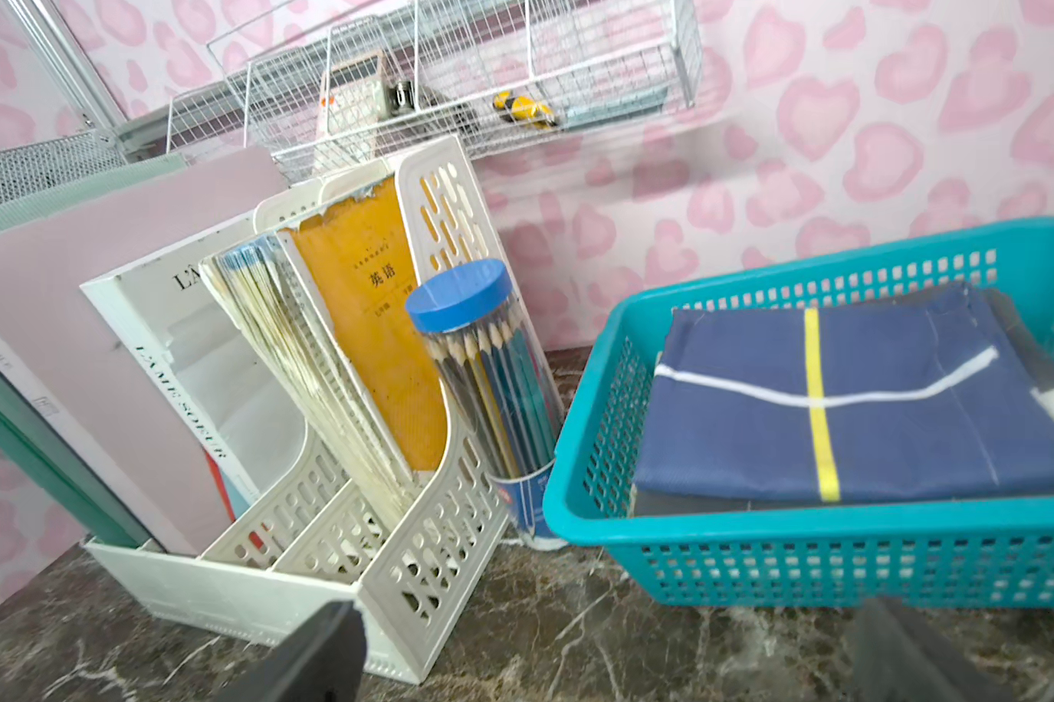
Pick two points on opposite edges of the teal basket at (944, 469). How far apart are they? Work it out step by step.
Real span ≈ 25.4 cm
Endpoints: (944, 235), (944, 606)
Apparent span = 606 − 235 = 371 px
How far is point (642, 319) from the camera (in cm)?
46.9
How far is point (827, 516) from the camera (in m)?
0.231
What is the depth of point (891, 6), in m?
0.444
